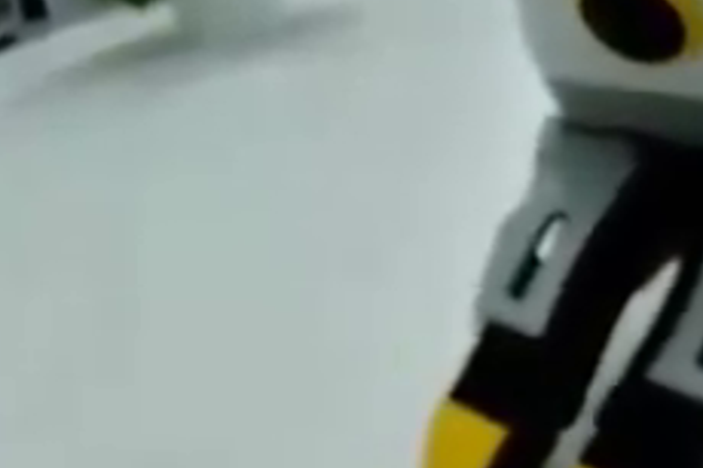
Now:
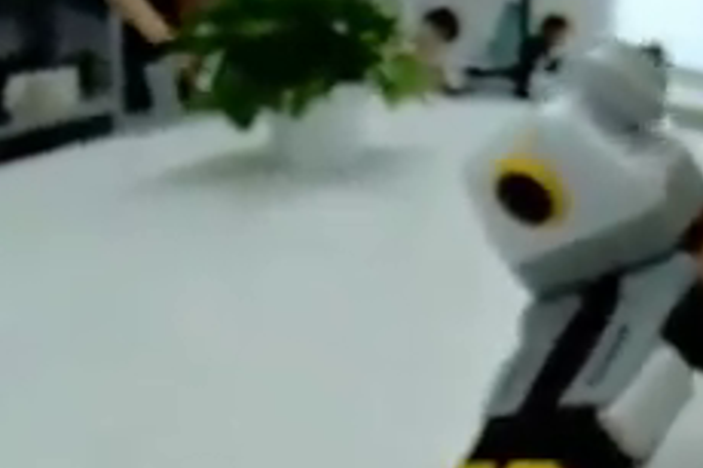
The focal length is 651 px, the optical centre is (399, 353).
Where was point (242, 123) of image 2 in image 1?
[142, 3]
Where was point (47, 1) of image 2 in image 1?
out of view
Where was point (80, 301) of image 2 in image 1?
out of view
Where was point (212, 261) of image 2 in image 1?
[105, 165]
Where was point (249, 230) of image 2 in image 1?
[153, 119]
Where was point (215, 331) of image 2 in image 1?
[106, 262]
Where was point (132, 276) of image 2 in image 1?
[4, 204]
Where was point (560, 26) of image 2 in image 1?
out of view
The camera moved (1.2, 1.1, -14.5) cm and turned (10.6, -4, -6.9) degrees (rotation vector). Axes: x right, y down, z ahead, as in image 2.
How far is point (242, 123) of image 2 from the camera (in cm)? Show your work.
Same point in image 1: (142, 3)
Lens distortion: too large to triangulate
Estimated depth ≈ 86.8 cm
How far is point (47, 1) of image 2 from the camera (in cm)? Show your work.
Same point in image 1: out of view, so can't triangulate
Estimated depth ≈ 227.9 cm
